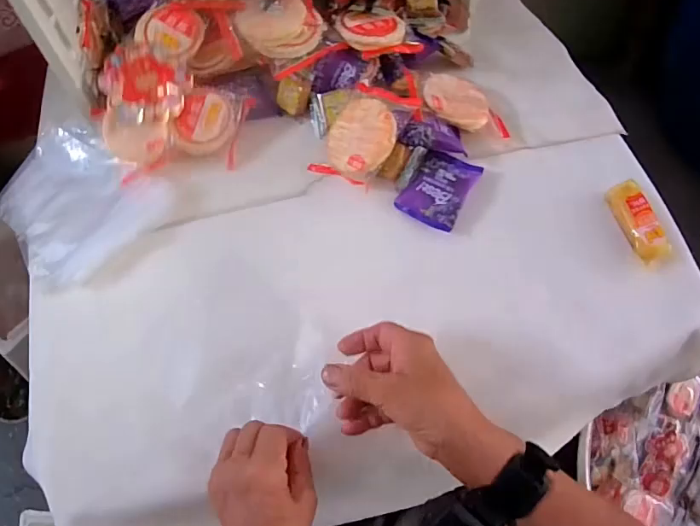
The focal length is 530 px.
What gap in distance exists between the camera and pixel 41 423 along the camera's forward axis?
43.0cm

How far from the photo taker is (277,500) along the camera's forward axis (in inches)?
13.00

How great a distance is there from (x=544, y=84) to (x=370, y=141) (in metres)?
0.250

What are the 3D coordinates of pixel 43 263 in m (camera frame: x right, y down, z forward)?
(-0.327, -0.001, 0.497)

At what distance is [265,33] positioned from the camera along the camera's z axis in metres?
0.522

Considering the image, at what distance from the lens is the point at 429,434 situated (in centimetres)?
34.1

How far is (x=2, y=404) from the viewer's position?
80.2 centimetres

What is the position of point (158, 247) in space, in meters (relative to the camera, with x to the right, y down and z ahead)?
(-0.189, -0.016, 0.499)

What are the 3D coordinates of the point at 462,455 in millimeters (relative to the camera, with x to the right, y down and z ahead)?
(80, 127, 334)

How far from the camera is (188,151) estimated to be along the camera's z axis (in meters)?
0.541

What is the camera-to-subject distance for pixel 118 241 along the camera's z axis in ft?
1.629

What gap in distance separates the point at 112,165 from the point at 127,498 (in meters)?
0.361

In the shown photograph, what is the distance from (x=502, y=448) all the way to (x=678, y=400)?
672 millimetres

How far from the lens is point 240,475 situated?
0.332 m

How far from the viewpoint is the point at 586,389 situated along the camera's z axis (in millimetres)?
466
